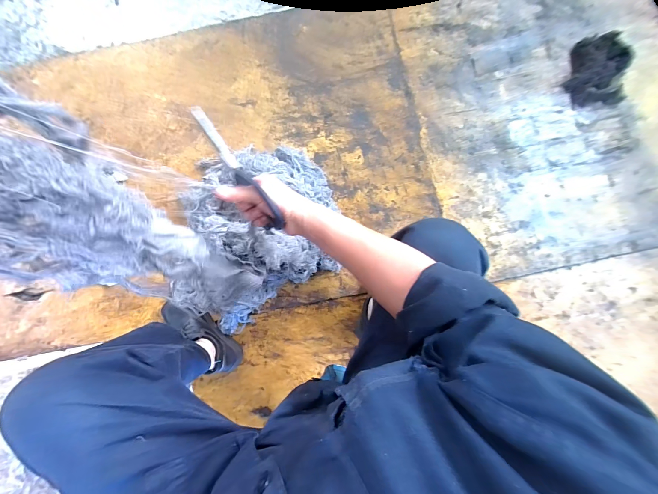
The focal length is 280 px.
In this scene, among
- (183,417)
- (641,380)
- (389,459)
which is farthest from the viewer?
(641,380)

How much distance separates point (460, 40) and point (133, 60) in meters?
1.162

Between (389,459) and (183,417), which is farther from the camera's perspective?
(183,417)

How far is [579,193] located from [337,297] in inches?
34.37

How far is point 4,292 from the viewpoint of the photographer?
33.74 inches

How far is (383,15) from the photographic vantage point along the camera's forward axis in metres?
1.012

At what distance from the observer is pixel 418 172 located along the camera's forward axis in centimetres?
91.3

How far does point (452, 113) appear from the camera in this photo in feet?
3.197

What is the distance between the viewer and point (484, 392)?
200 mm

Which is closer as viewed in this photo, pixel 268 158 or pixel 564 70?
pixel 268 158

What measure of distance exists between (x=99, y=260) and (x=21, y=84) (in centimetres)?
112.3

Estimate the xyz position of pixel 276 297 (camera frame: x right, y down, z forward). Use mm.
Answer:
(-156, 150, 837)

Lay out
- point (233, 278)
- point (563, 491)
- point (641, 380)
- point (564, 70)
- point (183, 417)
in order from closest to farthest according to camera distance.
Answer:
point (563, 491) → point (183, 417) → point (233, 278) → point (641, 380) → point (564, 70)

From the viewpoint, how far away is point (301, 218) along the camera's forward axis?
0.380 meters

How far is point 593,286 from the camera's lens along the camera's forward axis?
0.838m

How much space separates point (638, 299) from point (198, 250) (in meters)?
1.160

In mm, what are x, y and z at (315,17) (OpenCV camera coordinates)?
(-48, -808, 1001)

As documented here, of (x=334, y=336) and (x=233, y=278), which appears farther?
(x=334, y=336)

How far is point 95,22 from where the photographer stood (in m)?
1.002

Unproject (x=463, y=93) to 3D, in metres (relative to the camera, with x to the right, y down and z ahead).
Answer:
(0.474, -0.542, 1.002)

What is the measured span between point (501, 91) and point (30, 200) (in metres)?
1.264

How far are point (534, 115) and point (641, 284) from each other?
2.048ft

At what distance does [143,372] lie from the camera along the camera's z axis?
44.9cm
